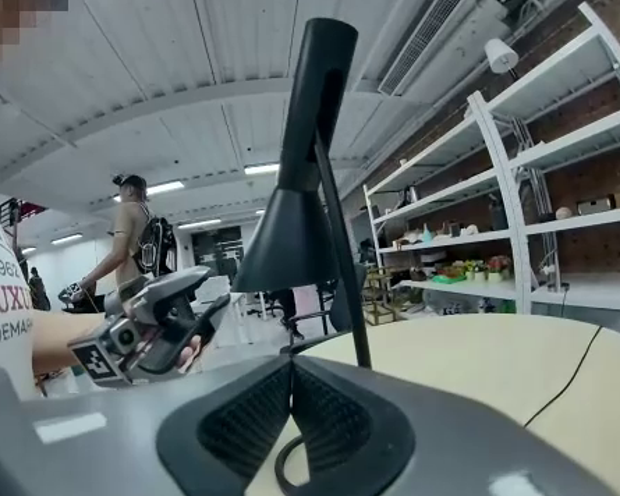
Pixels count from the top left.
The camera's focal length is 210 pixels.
Seen from the camera, the surface at (215, 227) lies at a depth of 4.52 meters.
Seen from the camera, the surface at (264, 119) lies at a depth of 2.40 meters.
Seen from the camera, the surface at (422, 201) lies at a depth of 1.91 meters.
Seen from the camera, the surface at (270, 329) lies at a depth of 3.34 meters.
Seen from the camera, the surface at (225, 145) lies at a depth of 2.74 meters.
Seen from the camera, the surface at (223, 80) lies at a depth of 1.61 meters.
